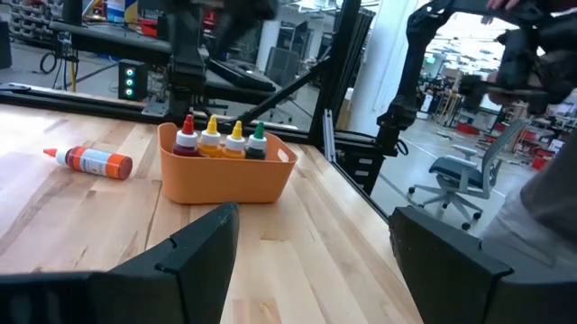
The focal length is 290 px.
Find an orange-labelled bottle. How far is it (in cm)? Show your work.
Pixel: (93, 161)
Edges: (43, 151), (131, 169)
Span in pixels = sqrt((131 - 43)^2 + (169 - 151)^2) = 90 px
Real span: about 13.6 cm
Distance = focal length * real span / span in pixels = 290 * 13.6 / 90 = 43.8 cm
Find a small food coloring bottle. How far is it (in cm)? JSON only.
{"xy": [233, 151], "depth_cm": 45.1}
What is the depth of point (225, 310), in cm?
28.4
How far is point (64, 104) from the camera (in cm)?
64.2
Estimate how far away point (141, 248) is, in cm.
33.6
